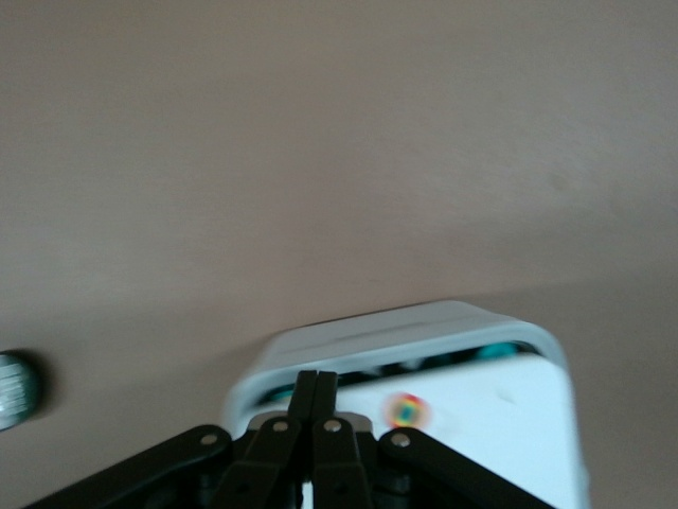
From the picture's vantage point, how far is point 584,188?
28.8 centimetres

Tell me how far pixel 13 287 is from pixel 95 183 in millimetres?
94

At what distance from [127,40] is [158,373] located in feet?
0.764

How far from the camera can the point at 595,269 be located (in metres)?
0.290

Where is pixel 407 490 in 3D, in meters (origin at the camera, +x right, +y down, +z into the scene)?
(0.017, 0.061, 0.108)

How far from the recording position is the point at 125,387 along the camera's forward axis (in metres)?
0.291

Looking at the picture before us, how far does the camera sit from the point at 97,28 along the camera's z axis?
28.0 centimetres

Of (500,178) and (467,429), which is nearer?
(467,429)

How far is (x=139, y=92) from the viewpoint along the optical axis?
0.926ft

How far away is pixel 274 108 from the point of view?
11.18 inches

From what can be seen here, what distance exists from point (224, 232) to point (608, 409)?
30.3 centimetres

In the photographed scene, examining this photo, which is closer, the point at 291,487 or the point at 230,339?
the point at 291,487

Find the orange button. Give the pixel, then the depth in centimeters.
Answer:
(408, 407), 17.2 centimeters

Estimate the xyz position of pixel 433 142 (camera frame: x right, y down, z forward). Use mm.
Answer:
(64, -81, 285)

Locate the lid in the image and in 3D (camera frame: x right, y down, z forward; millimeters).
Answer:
(499, 425), at (67, 71, 173)

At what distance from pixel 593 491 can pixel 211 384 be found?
0.288 meters

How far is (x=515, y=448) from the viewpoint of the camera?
0.173 m

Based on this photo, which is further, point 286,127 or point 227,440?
point 286,127

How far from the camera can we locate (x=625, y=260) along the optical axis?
0.290m
